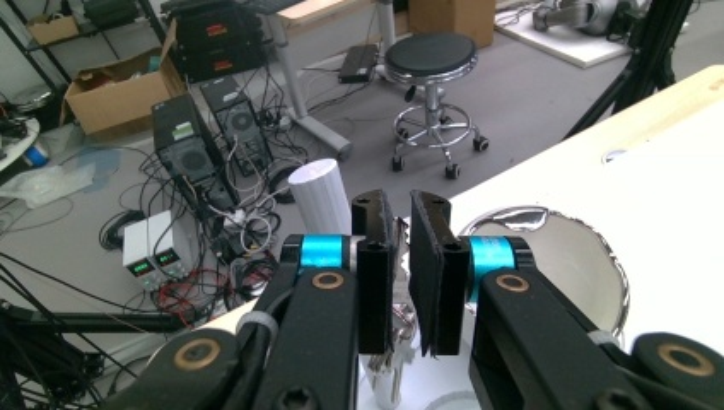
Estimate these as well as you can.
Determine whether the spot at x=337, y=82 is located at a distance greater than 1.3 meters from the camera. Write 1 for yes and 0 for no. 1
Which is closer to the camera if you compare the post at x=320, y=200 and the spot at x=603, y=67? post at x=320, y=200
Depth-wise, which is further back, the spot at x=221, y=294 or the bowl at x=554, y=257? spot at x=221, y=294
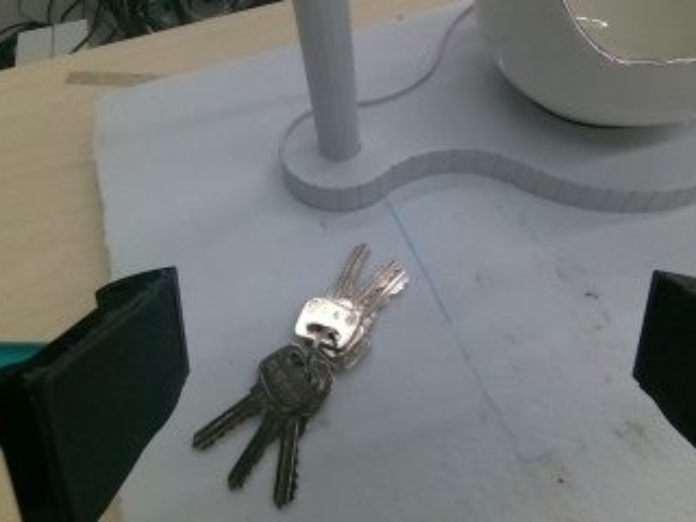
Determine whether the spot at x=673, y=92 is located at a distance greater than 0.09 meters from the camera. Write 1 for yes and 0 for no. 1
Which is closer to the camera if you compare the spot at x=614, y=190 and the spot at x=684, y=101? spot at x=684, y=101
Depth-wise, which is further back, the spot at x=281, y=294 or the spot at x=373, y=31? spot at x=373, y=31
